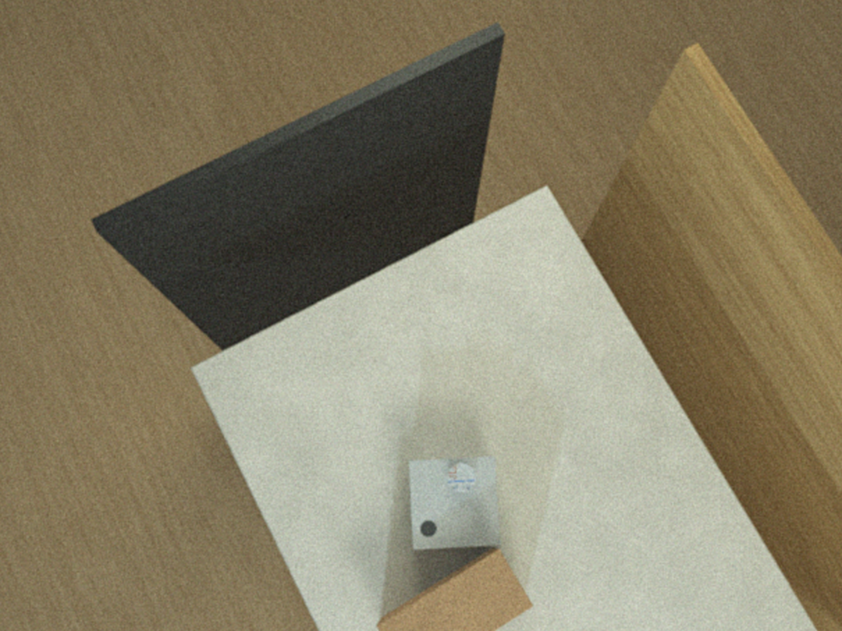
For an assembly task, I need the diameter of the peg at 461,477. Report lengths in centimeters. Approx. 4 centimeters.
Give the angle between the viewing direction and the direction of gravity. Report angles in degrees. Approx. 15°.
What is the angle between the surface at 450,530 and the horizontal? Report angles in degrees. Approx. 0°.
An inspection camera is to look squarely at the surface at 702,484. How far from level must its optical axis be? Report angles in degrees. Approx. 90°.
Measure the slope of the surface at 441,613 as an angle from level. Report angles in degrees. Approx. 0°.
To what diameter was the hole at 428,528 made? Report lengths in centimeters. Approx. 2 centimeters.
